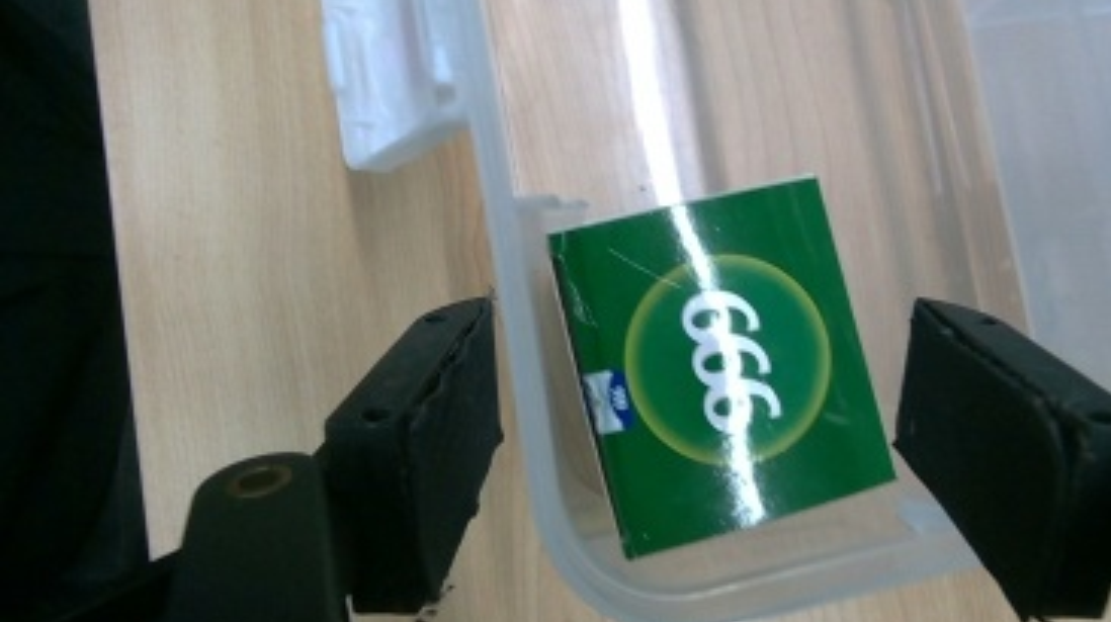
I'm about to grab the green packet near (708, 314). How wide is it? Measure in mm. 72 mm
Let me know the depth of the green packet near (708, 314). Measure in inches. 6.7 in
